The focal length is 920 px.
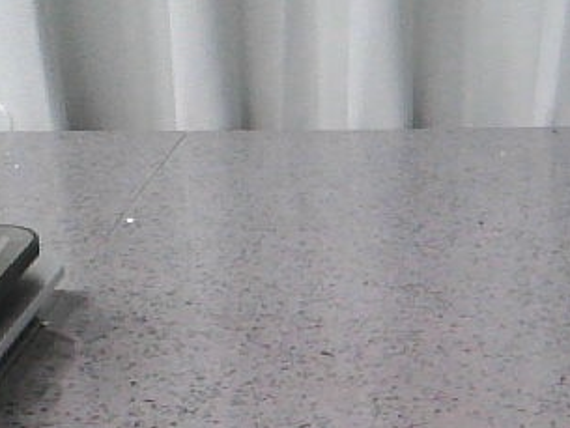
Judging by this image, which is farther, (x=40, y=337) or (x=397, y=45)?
(x=397, y=45)

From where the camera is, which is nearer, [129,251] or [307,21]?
[129,251]

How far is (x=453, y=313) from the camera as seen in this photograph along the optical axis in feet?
1.298

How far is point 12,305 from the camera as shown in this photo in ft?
1.225

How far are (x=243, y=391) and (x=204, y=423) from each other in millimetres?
25

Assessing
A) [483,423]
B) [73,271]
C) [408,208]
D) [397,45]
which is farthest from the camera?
[397,45]

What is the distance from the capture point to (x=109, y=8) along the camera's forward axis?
72.1 cm

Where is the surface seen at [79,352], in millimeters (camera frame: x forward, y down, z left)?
(374, 56, 83)

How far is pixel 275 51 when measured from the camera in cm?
72.1

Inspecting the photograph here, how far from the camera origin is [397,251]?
18.35 inches

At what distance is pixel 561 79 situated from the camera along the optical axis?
0.689m

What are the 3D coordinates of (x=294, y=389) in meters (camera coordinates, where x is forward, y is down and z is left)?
(0.339, 0.065, -0.003)

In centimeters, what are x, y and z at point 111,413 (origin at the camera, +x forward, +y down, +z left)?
(32.8, 7.1, 6.2)

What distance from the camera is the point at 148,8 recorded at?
713mm

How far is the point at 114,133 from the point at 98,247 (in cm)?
24.3

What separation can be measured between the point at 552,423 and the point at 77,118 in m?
0.520

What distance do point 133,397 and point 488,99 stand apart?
1.511ft

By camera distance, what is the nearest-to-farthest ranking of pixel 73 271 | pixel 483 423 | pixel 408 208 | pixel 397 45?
pixel 483 423, pixel 73 271, pixel 408 208, pixel 397 45

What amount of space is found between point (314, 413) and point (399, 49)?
16.74 inches

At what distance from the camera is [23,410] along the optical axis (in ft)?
1.091

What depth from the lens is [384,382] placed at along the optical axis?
0.342 metres

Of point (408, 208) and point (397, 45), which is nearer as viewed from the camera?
point (408, 208)

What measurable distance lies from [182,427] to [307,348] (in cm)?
7.1
